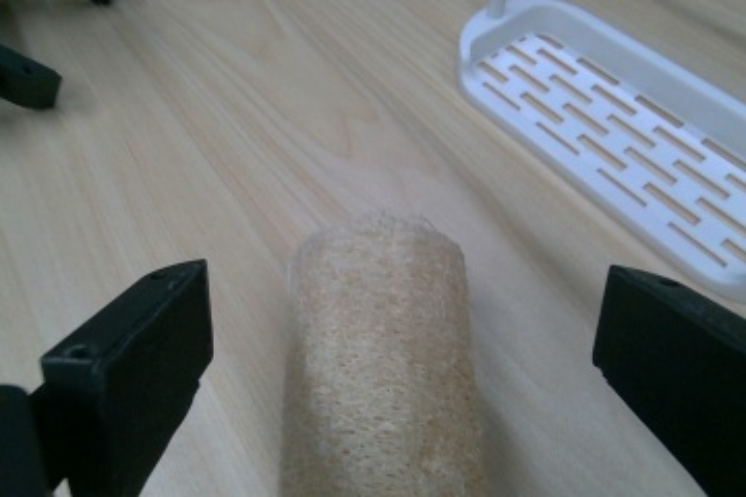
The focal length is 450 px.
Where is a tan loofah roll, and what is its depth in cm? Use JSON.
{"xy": [382, 429], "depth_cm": 9.0}
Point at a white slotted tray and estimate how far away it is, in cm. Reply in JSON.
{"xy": [680, 160], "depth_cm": 17.6}
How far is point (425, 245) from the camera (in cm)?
11.3
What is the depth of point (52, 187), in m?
0.189
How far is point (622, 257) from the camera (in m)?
0.158
